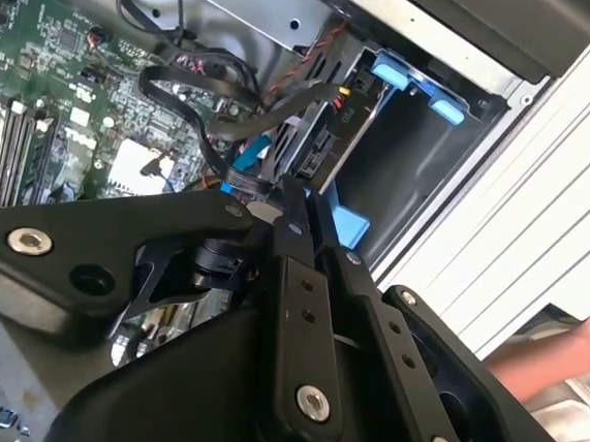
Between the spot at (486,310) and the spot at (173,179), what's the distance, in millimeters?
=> Estimated: 364 millimetres.
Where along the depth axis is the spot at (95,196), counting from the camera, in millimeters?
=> The spot at (95,196) sits about 363 millimetres away.
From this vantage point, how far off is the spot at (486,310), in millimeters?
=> Roughly 461 millimetres from the viewpoint.
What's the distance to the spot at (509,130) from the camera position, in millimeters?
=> Roughly 183 millimetres.
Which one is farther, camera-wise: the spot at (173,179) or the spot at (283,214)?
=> The spot at (173,179), by depth.
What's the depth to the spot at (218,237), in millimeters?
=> Maybe 104 millimetres.
